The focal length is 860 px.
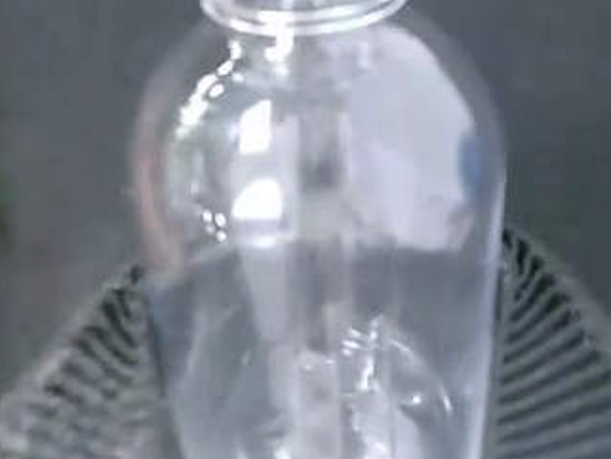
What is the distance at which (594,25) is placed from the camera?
7.74 inches

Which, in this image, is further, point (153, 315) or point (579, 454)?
point (153, 315)

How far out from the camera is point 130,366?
10.7 cm

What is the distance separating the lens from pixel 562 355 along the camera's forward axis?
102 millimetres

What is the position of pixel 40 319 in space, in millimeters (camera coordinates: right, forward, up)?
(-57, 194, -19)

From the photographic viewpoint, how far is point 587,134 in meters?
0.194

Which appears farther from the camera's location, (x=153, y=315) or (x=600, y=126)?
(x=600, y=126)

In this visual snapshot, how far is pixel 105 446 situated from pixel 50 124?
0.118 meters

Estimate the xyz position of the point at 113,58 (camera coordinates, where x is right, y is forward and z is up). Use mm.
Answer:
(-44, 200, 39)

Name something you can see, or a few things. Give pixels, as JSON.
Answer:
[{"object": "uncapped clear bottle", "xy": [315, 248]}]

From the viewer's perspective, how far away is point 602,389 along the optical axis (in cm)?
9.6

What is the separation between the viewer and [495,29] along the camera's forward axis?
0.647 feet

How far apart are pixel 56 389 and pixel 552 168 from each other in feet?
0.424

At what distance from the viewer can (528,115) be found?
19.5cm

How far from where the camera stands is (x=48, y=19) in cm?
20.1

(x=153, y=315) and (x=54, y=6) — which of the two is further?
(x=54, y=6)

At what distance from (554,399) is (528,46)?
120 mm

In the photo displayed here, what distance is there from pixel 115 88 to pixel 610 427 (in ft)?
0.465
